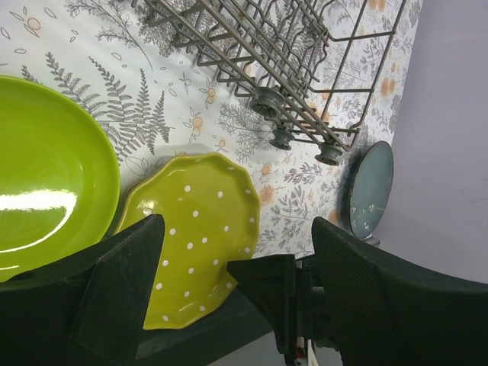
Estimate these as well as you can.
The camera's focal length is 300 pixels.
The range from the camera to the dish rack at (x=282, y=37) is 14.1 in.
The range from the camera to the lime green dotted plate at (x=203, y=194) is 13.1 in.
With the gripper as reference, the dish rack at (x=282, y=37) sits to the right.
